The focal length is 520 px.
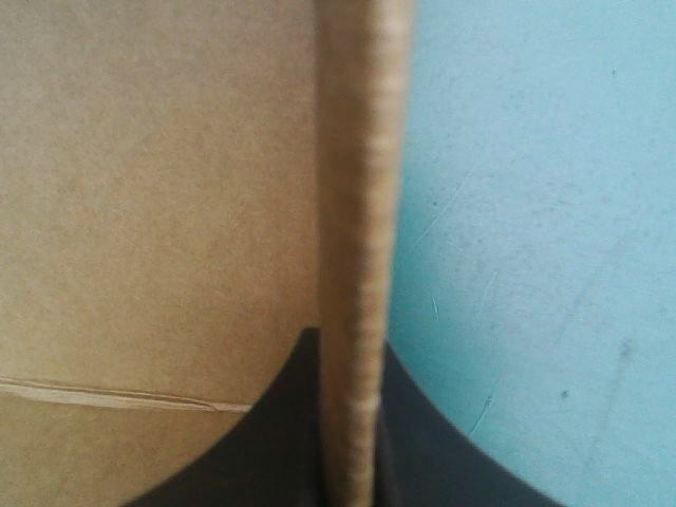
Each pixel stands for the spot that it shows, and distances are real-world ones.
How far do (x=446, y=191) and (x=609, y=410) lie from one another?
0.135 meters

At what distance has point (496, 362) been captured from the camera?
0.882 ft

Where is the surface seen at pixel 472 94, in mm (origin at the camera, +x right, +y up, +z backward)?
(76, 75, -292)

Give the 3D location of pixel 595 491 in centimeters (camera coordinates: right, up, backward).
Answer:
(12.4, -12.7, -25.3)

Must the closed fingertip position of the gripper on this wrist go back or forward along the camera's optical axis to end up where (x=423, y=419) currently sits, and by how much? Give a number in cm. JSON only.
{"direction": "back", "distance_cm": 4.0}

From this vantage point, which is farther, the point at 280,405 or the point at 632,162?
the point at 632,162

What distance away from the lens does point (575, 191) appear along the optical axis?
276 mm

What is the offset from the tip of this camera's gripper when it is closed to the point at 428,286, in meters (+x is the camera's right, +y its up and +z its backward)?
(0.048, 0.001, -0.158)

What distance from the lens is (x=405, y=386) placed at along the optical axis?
3.63 inches

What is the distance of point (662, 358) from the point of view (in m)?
0.257

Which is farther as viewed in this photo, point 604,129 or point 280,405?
point 604,129

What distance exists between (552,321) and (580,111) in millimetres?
113

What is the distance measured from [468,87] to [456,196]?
0.063m

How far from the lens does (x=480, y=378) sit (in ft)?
0.883

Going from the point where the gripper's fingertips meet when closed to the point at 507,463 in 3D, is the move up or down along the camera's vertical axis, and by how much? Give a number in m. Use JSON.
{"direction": "down", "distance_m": 0.084}

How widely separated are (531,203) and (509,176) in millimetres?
18

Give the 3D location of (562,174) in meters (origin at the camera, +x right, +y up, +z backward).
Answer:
(0.119, 0.029, -0.278)

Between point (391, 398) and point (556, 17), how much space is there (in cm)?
27.3

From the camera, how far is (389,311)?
0.924 feet

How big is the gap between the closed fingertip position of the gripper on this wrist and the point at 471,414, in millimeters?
172

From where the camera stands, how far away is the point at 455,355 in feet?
0.895

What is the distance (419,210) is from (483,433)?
0.390ft

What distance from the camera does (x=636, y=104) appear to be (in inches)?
10.90

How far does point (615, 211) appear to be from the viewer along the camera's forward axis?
0.889 ft

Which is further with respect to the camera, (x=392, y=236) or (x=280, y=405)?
(x=392, y=236)
